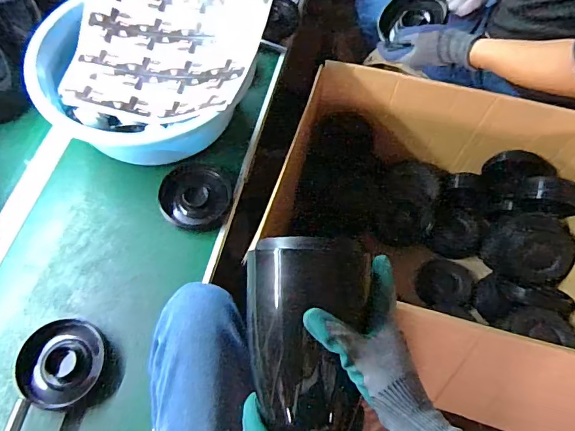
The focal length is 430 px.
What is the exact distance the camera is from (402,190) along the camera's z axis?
105.6 cm

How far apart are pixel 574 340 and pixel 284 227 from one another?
1.997 ft

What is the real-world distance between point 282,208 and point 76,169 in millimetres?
455

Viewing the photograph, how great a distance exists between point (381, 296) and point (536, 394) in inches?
16.48

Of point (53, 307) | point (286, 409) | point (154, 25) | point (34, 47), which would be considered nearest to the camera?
point (286, 409)

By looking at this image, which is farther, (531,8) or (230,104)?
(531,8)

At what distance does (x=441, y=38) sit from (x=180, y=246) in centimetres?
57.4

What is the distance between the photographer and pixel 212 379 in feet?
1.59

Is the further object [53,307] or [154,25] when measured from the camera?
[154,25]

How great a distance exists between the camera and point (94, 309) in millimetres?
636

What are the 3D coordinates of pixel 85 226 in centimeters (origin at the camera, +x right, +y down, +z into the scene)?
(-33.7, 1.9, 70.3)

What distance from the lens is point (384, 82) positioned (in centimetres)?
94.9

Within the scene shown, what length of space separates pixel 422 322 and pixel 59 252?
587 mm

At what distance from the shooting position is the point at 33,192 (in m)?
0.73

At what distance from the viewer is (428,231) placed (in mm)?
1061

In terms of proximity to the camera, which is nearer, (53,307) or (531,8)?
(53,307)

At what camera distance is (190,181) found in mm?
733

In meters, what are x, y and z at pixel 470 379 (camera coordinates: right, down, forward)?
(0.287, 0.259, 0.690)

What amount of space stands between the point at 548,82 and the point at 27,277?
0.85 meters

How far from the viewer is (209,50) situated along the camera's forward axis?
76.2cm

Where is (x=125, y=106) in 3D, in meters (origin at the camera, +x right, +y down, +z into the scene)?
(-0.279, -0.186, 0.737)

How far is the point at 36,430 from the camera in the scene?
558mm

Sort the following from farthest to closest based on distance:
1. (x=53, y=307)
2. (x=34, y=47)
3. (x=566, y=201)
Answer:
1. (x=566, y=201)
2. (x=34, y=47)
3. (x=53, y=307)
